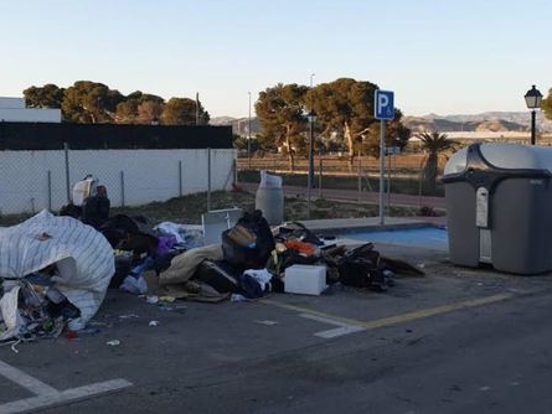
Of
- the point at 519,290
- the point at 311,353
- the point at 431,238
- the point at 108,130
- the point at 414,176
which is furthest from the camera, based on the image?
the point at 414,176

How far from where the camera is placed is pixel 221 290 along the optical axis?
849cm

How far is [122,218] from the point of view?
395 inches

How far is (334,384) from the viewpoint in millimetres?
5402

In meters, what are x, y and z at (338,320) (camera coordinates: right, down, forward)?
(0.60, 1.11, 7.48)

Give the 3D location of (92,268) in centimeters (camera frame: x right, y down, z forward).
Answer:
(-171, 57, 707)

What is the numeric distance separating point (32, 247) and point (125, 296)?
5.34 ft

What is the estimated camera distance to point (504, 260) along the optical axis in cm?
1048

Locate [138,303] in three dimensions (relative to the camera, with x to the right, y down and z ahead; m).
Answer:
(-1.46, 1.02, 8.08)

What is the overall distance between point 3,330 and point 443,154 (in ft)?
109

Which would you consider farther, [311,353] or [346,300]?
[346,300]

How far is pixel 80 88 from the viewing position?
255ft

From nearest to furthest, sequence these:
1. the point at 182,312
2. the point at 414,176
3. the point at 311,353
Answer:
1. the point at 311,353
2. the point at 182,312
3. the point at 414,176

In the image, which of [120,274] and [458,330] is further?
[120,274]

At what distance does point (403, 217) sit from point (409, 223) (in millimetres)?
2273

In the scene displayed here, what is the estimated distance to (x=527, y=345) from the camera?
6706 mm

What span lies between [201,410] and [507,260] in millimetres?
6754

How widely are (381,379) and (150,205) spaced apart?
1813 centimetres

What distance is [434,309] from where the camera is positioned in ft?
26.9

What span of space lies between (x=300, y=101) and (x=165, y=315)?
2078 inches

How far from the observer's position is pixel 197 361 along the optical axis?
593 centimetres

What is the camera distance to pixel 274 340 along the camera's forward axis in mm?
6659

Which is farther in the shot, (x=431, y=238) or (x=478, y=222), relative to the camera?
(x=431, y=238)
